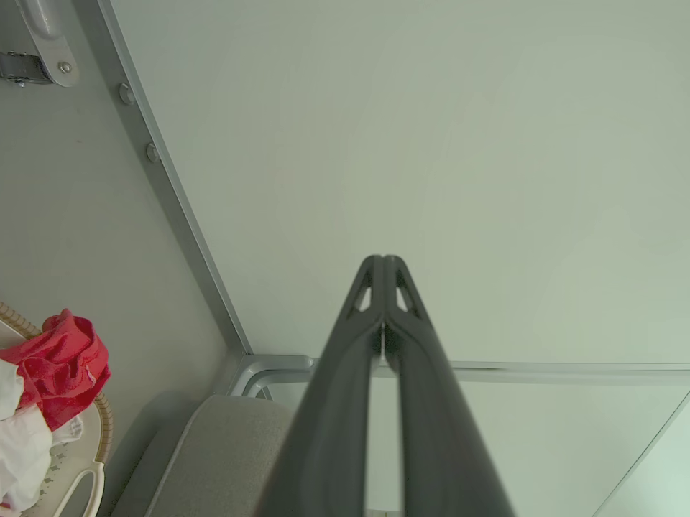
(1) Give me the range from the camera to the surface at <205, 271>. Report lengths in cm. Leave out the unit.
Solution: 88.3
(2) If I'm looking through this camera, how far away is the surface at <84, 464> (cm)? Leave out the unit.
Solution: 41.7
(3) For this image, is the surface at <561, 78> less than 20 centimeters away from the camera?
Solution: no
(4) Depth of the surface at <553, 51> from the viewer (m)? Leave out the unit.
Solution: 0.426
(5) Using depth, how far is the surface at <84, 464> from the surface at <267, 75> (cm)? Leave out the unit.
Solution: 55.9
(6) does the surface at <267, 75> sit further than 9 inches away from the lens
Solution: yes
